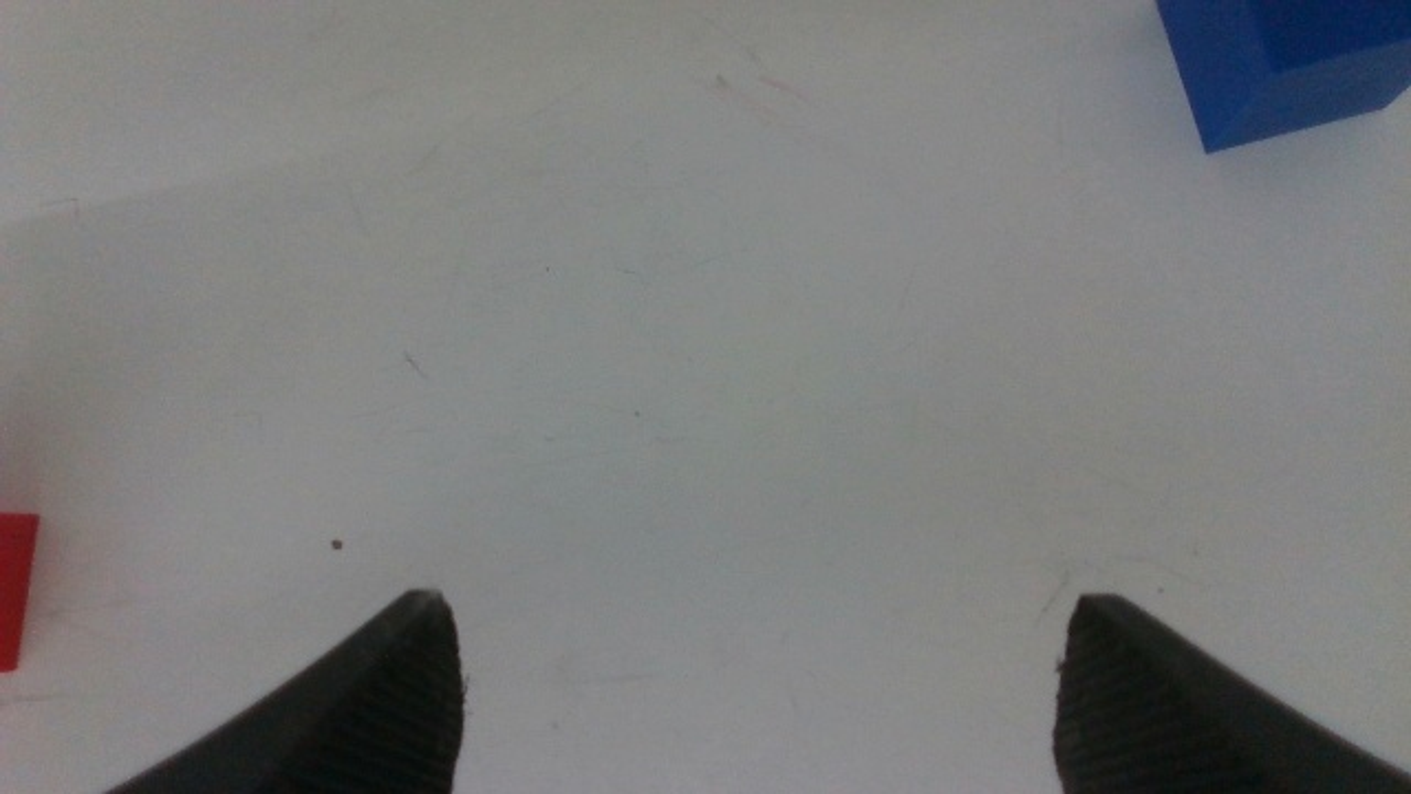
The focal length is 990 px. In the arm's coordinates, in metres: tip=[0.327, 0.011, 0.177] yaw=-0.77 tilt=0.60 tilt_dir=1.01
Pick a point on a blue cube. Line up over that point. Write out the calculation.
Blue cube: at (1290, 69)
Where the gripper would land: (813, 653)
Offset right in the picture ≈ 0.119 m
Offset up in the picture ≈ 0.135 m
Picture right, in the arm's axes = (cos(yaw), sin(yaw)) = (cos(-0.77), sin(-0.77)) = (0.718, -0.696)
Picture up, in the arm's axes = (-sin(yaw), cos(yaw)) = (0.696, 0.718)
Move = offset right * picture right + offset up * picture up = 0.119 * (0.718, -0.696) + 0.135 * (0.696, 0.718) = (0.179, 0.014) m
New position = tip + move = (0.327, 0.011) + (0.179, 0.014) = (0.506, 0.025) m
Length of the move = sqrt(0.179^2 + 0.014^2) = 0.180 m
Lined up before the move (within 0.02 m)? 0.180 >= 0.02, so no
